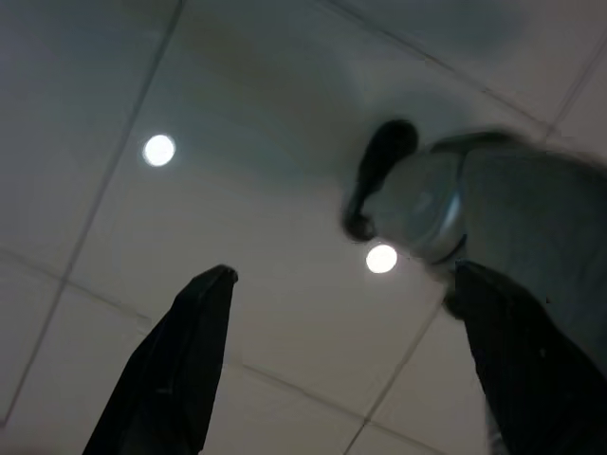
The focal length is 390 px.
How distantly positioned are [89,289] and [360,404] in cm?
48.5

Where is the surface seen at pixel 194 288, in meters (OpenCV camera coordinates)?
(-0.026, 0.014, 0.088)

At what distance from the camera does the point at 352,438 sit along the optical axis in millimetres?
672

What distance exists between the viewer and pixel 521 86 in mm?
550

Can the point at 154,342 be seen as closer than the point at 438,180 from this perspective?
Yes

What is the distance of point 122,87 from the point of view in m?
0.552

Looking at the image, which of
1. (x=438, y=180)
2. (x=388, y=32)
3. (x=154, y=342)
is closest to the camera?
(x=154, y=342)

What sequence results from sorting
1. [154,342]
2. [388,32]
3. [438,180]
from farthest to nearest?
[388,32]
[438,180]
[154,342]

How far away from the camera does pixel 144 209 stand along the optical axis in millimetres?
587

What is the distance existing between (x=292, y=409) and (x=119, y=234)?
403 millimetres

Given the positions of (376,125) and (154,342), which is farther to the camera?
(376,125)

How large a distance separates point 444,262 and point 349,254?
35.9 cm

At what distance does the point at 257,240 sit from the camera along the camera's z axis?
1.945 feet

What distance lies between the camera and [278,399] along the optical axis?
0.647 meters

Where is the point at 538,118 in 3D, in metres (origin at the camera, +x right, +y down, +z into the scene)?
(0.337, -0.157, 0.559)

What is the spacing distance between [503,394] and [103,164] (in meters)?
0.611

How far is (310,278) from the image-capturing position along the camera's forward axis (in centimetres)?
60.8

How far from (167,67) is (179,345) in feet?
1.845

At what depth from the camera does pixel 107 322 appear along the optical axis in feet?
2.068

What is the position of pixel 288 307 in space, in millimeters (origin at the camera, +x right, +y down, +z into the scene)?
(-29, 130, 614)

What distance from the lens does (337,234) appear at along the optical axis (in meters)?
0.596

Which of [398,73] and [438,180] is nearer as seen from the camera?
[438,180]
